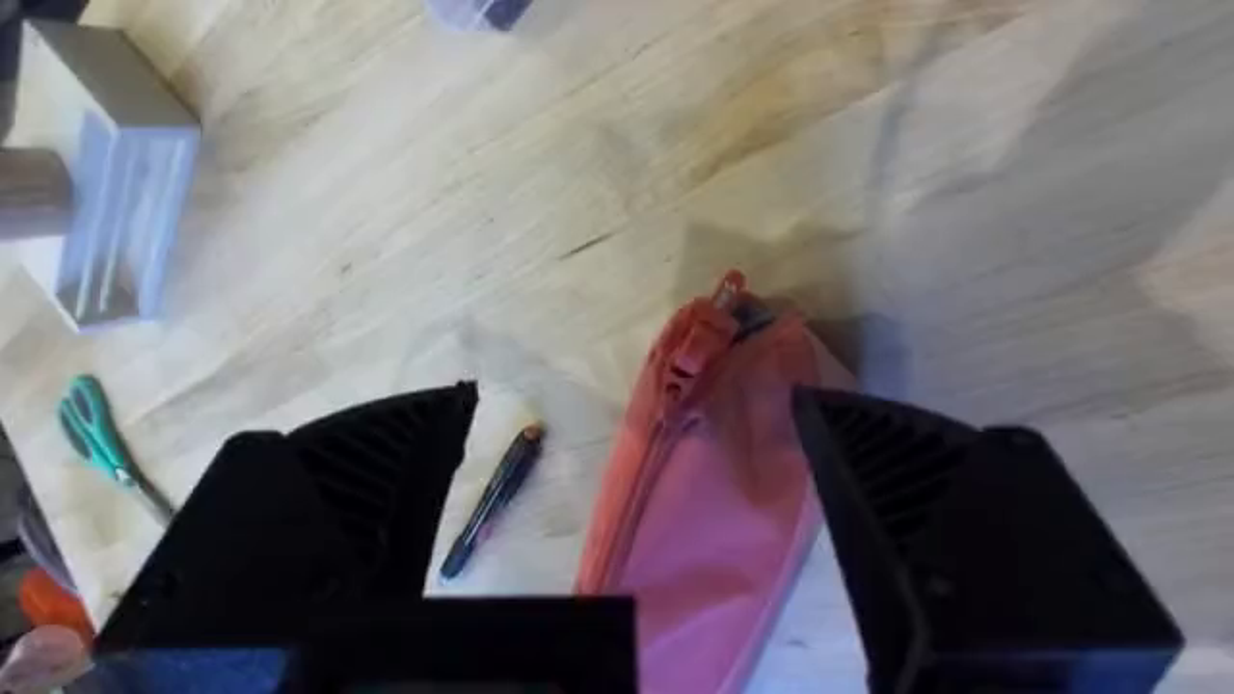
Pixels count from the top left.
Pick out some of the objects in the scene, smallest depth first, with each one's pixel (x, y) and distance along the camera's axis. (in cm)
- pink zipper pouch: [708, 511], 25.9 cm
- black pen: [523, 452], 37.8 cm
- teal scissors: [85, 419], 64.5 cm

